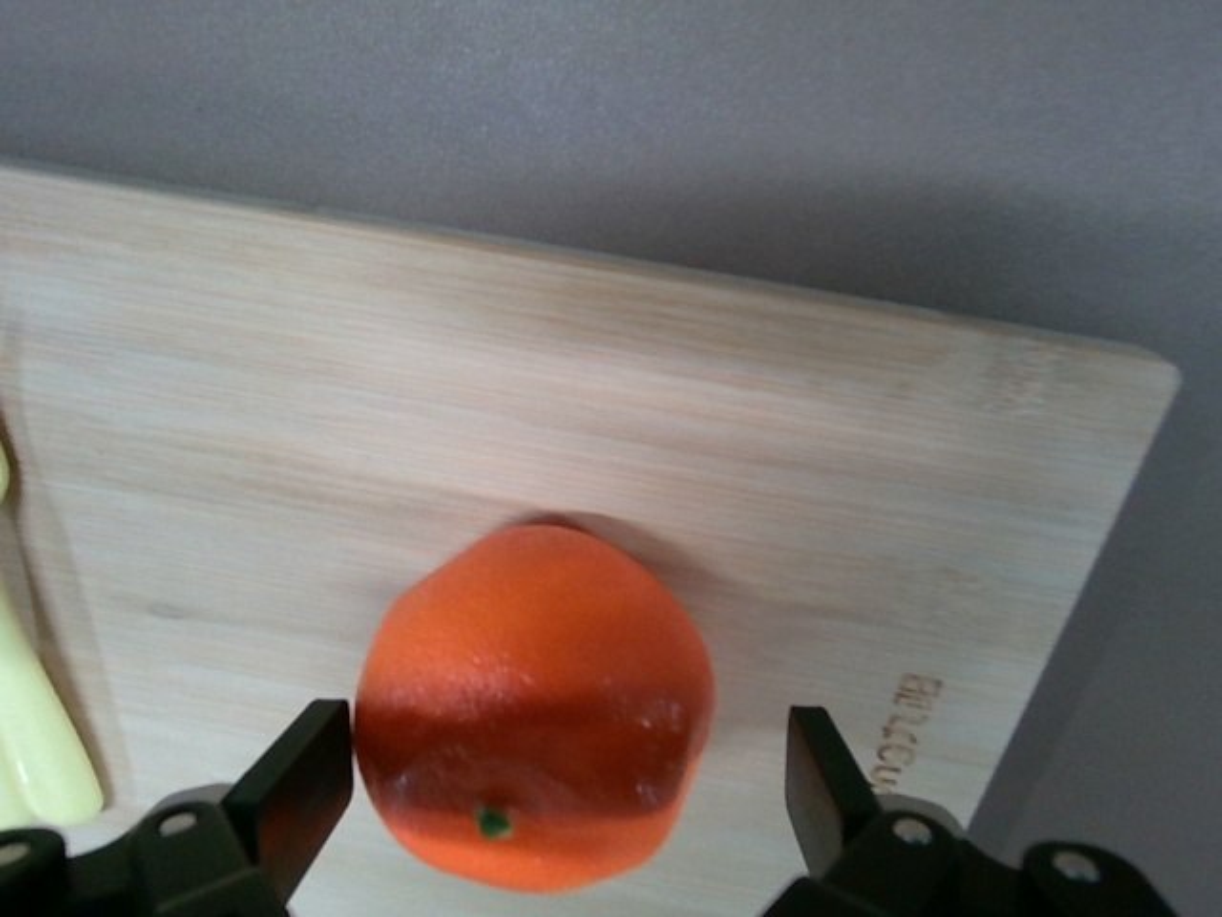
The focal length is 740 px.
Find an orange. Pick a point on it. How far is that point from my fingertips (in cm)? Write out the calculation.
Where the fingertips would meet: pixel (570, 746), depth ≈ 16.4 cm
Orange: pixel (535, 709), depth ≈ 13.0 cm
Ahead = object depth - fingertip depth = 13.0 - 16.4 = -3.4 cm
Right of the fingertips ≈ -0.4 cm
Down from the fingertips ≈ -1.9 cm
Straight-line distance = √(ahead² + right² + down²) = √((-3.4)² + (-0.4)² + (-1.9)²) = 3.9 cm
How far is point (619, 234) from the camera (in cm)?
16.0
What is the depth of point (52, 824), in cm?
22.5
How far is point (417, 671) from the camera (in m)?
0.14
